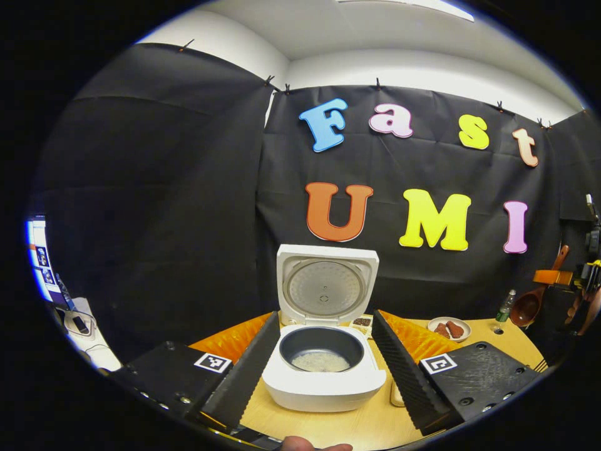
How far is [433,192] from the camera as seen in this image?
693 millimetres

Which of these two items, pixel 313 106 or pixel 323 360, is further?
pixel 313 106

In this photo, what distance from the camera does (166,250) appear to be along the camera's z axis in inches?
23.84

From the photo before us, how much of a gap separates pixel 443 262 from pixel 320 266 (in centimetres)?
61.9

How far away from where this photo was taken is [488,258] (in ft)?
1.894

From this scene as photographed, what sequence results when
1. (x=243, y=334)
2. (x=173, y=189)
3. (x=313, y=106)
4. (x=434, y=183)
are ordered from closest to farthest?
(x=243, y=334) → (x=173, y=189) → (x=434, y=183) → (x=313, y=106)

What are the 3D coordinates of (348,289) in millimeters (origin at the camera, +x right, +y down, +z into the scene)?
(101, 158, 407)

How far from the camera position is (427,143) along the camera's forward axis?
2.246ft

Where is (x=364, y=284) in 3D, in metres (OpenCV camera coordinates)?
(0.133, 0.143, 0.394)

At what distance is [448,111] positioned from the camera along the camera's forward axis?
2.021ft

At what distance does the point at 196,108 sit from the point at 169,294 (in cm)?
81.4

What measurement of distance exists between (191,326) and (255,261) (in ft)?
1.582

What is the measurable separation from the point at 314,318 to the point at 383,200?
59.7 centimetres

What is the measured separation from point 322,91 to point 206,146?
688 mm

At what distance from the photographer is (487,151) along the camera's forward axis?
1.815 ft

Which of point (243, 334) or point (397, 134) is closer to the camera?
point (243, 334)

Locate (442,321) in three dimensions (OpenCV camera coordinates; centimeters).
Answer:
(50.9, 41.3, 52.1)

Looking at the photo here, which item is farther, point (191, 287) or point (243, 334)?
point (191, 287)

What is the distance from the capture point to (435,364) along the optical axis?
50mm

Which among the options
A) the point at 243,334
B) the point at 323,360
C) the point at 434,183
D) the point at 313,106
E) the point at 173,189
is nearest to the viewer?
the point at 243,334

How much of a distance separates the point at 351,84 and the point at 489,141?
793mm

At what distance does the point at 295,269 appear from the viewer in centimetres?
40.7

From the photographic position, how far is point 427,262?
0.694 meters
